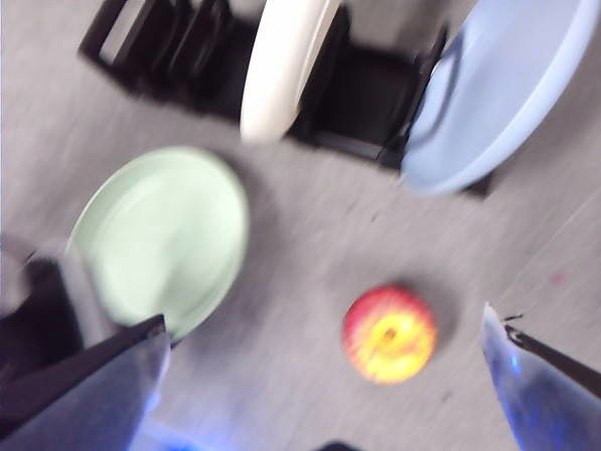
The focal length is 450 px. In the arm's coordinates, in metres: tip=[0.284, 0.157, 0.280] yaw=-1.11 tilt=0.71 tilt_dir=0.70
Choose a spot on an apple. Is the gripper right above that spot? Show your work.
Apple: pixel (390, 333)
Going straight down, the gripper lands at: (388, 366)
Offset right in the picture ≈ 0.006 m
Offset up in the picture ≈ 0.021 m
Picture right, in the arm's axes = (cos(yaw), sin(yaw)) = (cos(-1.11), sin(-1.11)) = (0.445, -0.896)
Picture up, in the arm's axes = (-sin(yaw), cos(yaw)) = (0.896, 0.445)
Move = offset right × picture right + offset up × picture up = 0.006 × (0.445, -0.896) + 0.021 × (0.896, 0.445) = (0.021, 0.004) m
Goal = tip + move = (0.284, 0.157) + (0.021, 0.004) = (0.305, 0.161) m
Length of the move = √(0.021² + 0.004²) = 0.021 m
Lined up (within 0.02 m)? 0.021 ≥ 0.02, so no
